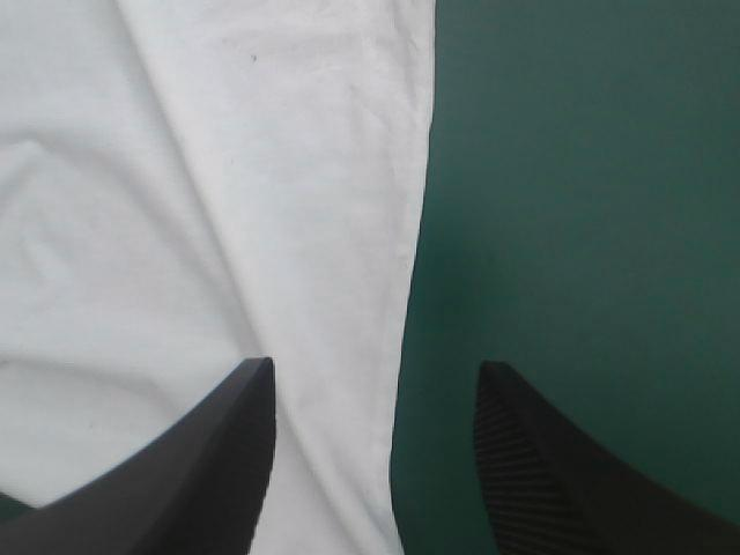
How long is a straight line from the fingertips to the T-shirt at pixel (231, 197)?
=> Approximately 166 mm.
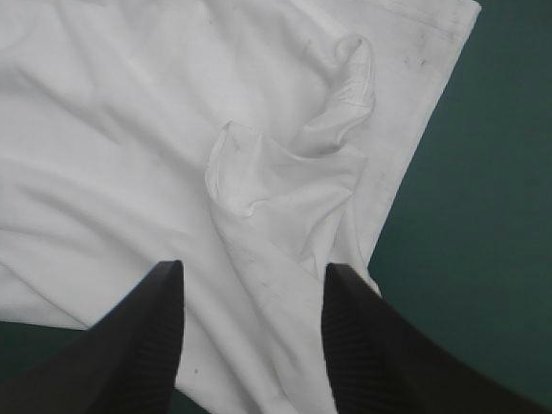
How long is a straight line from the fingertips to the raised wrinkle at pixel (325, 132)?
=> Approximately 164 mm.
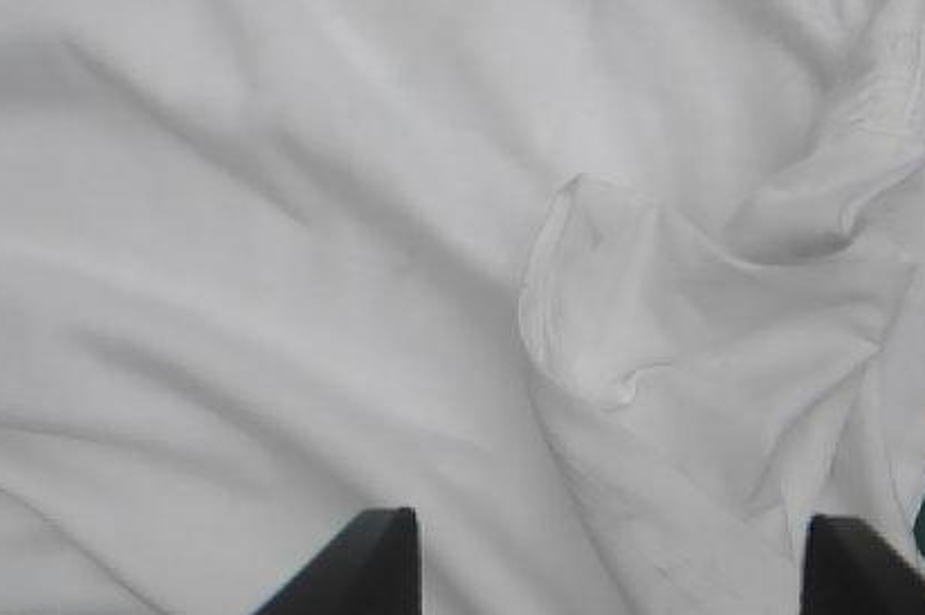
How long is a straight line from the fingertips to the T-shirt at pixel (216, 151)?
=> Approximately 239 mm.
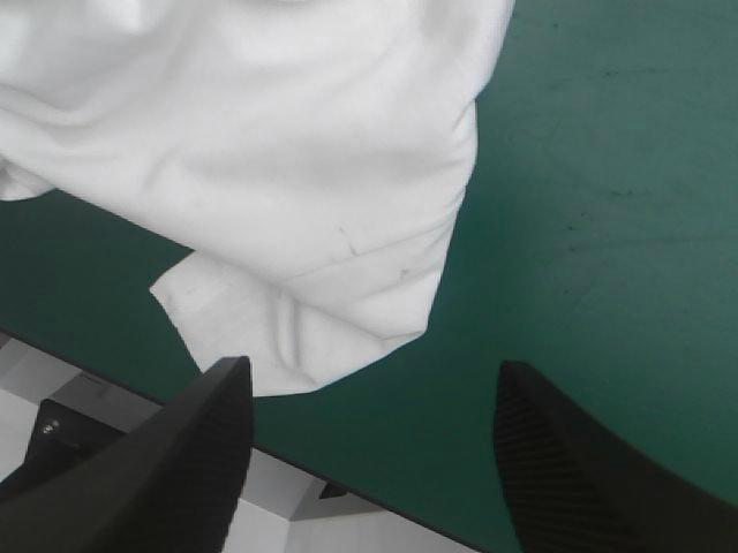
How long is a straight line from the fingertips to the T-shirt at pixel (288, 149)?
=> Approximately 109 mm.
